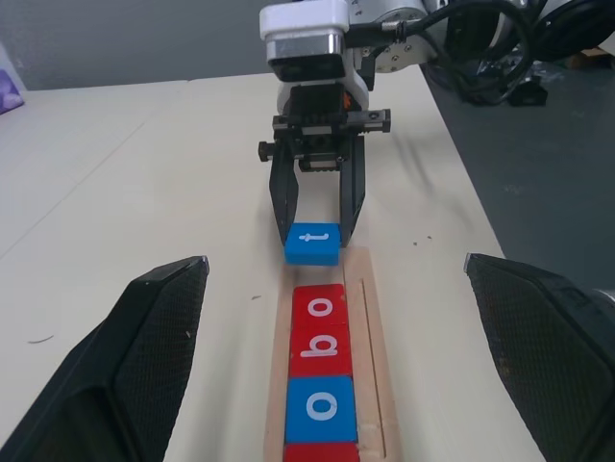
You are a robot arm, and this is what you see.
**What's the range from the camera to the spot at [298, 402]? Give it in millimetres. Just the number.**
173

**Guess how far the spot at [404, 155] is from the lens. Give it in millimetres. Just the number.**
371

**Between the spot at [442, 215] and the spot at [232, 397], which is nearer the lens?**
spot at [232, 397]

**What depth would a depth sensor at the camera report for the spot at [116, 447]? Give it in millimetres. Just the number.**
62

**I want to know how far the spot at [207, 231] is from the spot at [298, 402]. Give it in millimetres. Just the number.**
172

